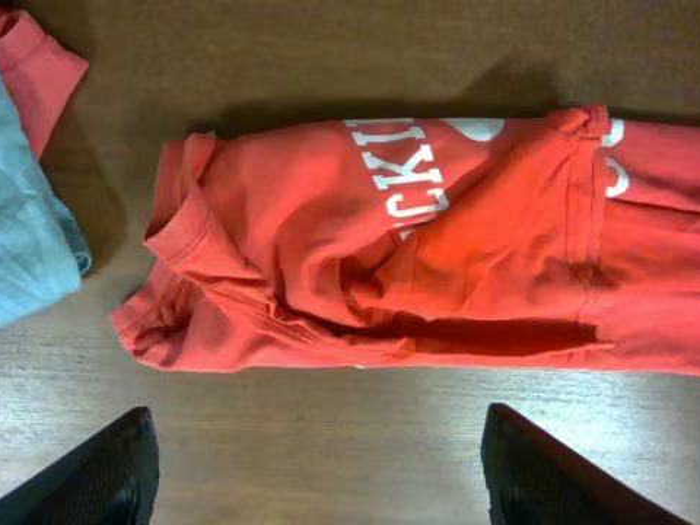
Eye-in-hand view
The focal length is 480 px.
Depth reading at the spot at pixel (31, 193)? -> The camera is 25.9 centimetres from the spot at pixel (31, 193).
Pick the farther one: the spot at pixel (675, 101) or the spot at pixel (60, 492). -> The spot at pixel (675, 101) sits farther back.
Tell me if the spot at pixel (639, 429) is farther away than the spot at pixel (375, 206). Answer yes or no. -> Yes.
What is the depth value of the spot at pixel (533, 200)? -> Roughly 29.2 centimetres.
